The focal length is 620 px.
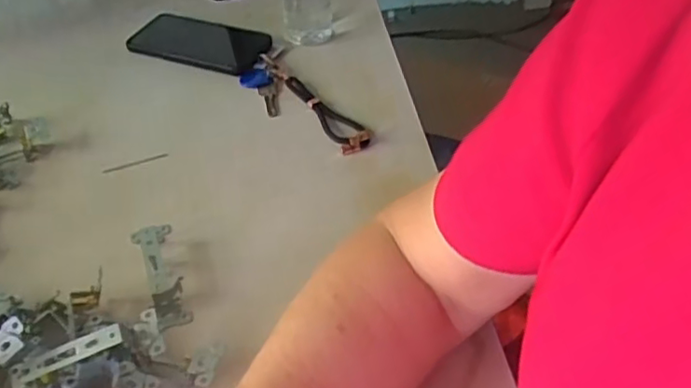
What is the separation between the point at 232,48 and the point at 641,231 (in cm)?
51.9

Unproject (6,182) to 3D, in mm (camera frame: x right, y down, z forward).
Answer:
(-321, -11, 574)

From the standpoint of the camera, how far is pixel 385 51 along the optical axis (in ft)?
2.31

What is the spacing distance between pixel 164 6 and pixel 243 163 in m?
0.36

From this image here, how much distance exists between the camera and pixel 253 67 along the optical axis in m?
0.70

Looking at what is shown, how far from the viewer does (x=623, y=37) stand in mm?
255

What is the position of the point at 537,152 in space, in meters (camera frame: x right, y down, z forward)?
(0.092, -0.020, 0.307)

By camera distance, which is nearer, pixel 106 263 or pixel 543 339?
pixel 543 339

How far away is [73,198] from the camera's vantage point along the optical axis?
546mm

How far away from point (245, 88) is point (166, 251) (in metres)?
0.24

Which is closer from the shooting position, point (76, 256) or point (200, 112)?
point (76, 256)

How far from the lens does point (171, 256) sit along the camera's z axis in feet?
1.66

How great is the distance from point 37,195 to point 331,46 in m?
0.37

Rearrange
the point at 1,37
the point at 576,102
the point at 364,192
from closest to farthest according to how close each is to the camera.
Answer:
the point at 576,102
the point at 364,192
the point at 1,37

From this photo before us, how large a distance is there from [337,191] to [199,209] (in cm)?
12.6

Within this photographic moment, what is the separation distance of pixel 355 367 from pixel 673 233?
182 millimetres

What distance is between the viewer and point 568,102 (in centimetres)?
28.5

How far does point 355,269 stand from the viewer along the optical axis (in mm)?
384

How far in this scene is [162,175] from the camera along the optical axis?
0.58 meters

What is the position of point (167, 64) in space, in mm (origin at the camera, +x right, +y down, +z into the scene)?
(-205, -149, 708)

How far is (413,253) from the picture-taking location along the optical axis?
387 millimetres

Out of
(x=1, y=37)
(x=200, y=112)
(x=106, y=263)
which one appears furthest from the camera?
(x=1, y=37)
